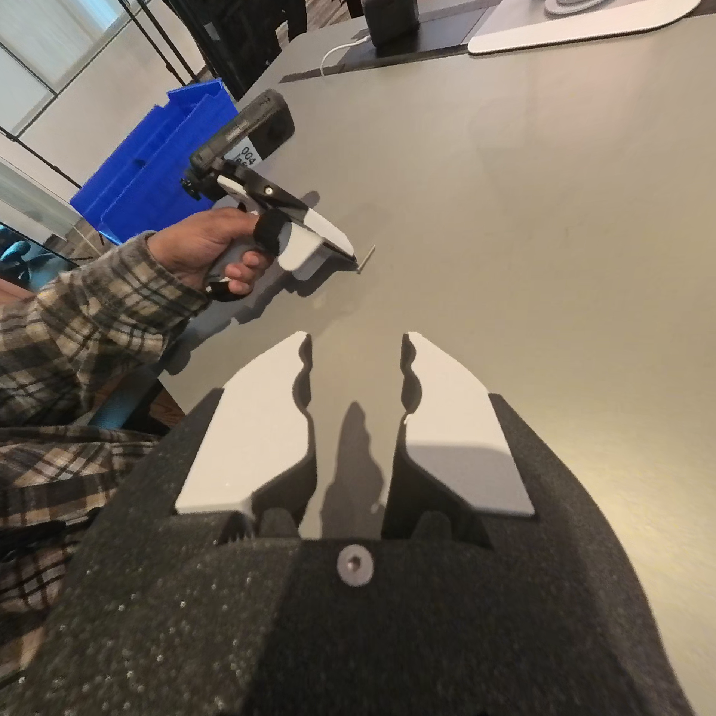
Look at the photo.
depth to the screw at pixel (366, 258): 31.8 cm
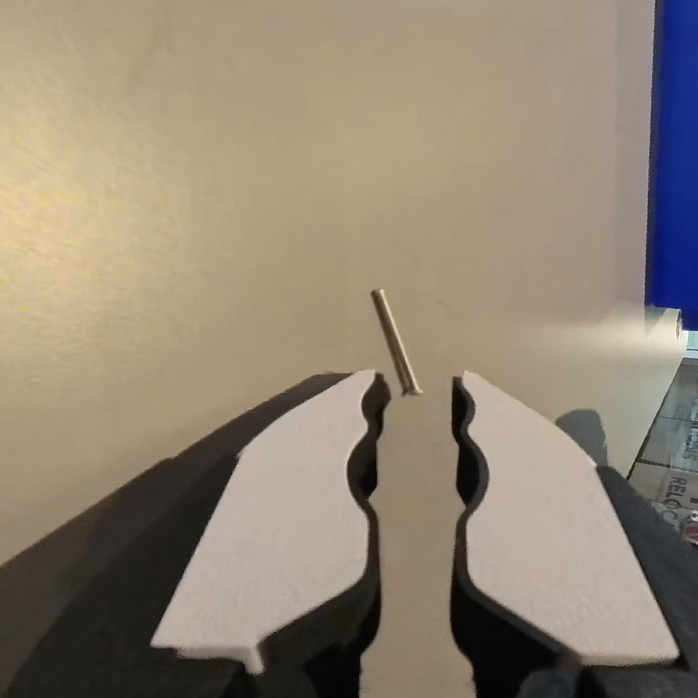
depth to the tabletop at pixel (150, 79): 10.2 cm
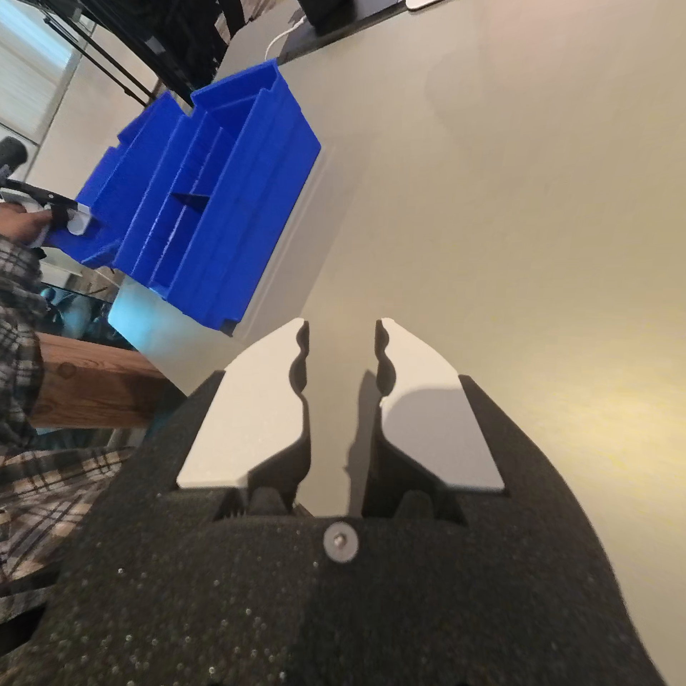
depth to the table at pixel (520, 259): 21.8 cm
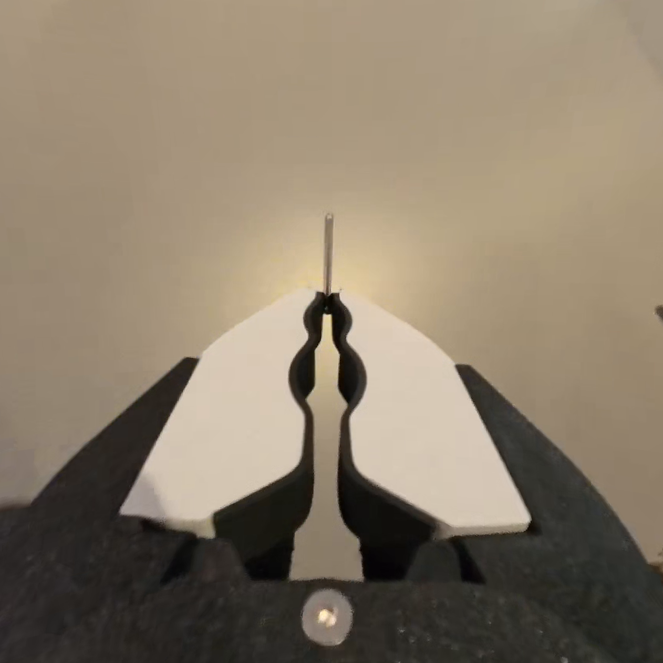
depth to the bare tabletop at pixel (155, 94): 23.6 cm
